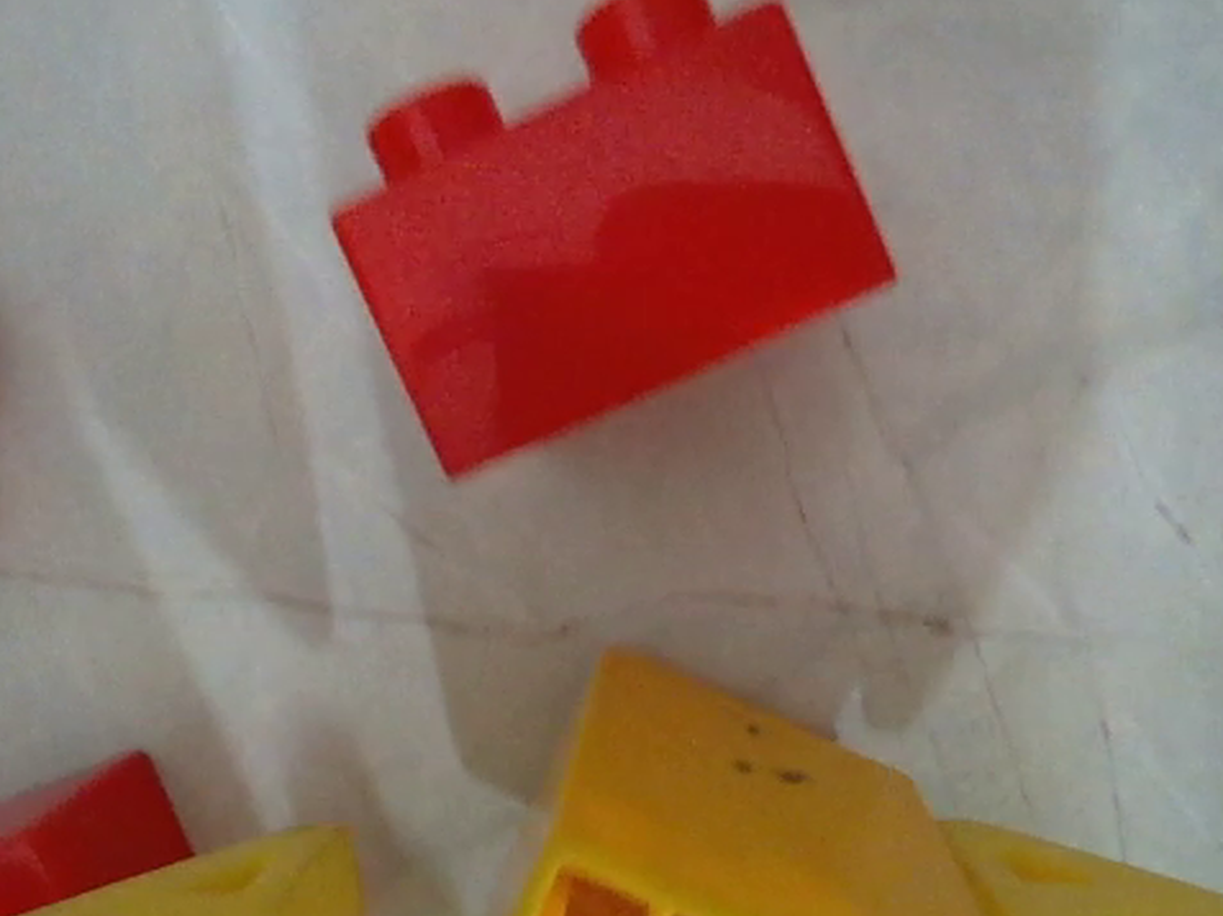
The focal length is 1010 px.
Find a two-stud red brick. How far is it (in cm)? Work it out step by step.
Location: (611, 227)
Edge pixels: (373, 313), (825, 105)
Size in the image = sqrt((825 - 373)^2 + (313 - 105)^2) = 498 px
True size: about 3.1 cm
Distance from the camera = focal length * true size / size in the image = 1010 * 3.1 / 498 = 6.3 cm
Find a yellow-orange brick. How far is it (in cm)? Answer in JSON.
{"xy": [744, 863], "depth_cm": 6.8}
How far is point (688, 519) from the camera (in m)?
0.096
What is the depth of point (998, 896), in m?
0.074
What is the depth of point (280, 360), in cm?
9.7
